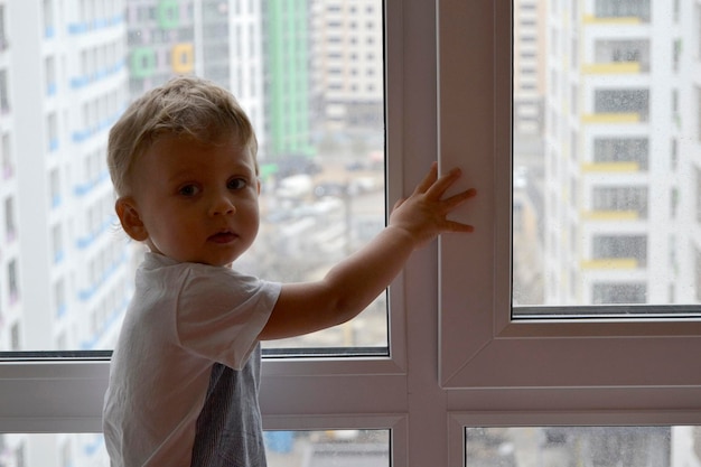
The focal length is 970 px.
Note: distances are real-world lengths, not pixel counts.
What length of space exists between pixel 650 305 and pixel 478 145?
34 cm

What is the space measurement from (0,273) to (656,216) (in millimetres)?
930

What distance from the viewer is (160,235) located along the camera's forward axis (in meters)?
1.19

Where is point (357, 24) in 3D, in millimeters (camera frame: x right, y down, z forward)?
(10, -284, 1313)

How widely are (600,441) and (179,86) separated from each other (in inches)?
30.7

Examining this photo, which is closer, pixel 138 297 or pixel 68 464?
pixel 138 297

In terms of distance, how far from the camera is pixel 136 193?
1.19 metres

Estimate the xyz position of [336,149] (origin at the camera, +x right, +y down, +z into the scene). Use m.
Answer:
(-0.02, -0.12, 1.35)

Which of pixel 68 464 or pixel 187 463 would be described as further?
pixel 68 464

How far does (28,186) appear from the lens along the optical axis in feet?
4.54

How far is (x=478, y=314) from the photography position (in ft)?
4.35

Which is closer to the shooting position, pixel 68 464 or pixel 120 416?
pixel 120 416

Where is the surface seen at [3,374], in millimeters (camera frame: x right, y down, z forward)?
(-499, 203, 1394)

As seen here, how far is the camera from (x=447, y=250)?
4.28 feet

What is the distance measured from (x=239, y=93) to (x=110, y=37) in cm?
19

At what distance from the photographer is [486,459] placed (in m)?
1.43

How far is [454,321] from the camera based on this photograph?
1326 millimetres

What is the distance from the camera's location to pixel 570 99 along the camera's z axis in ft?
4.28

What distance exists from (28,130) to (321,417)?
1.91 feet

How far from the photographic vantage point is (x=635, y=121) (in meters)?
1.31

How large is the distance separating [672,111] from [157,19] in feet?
2.33
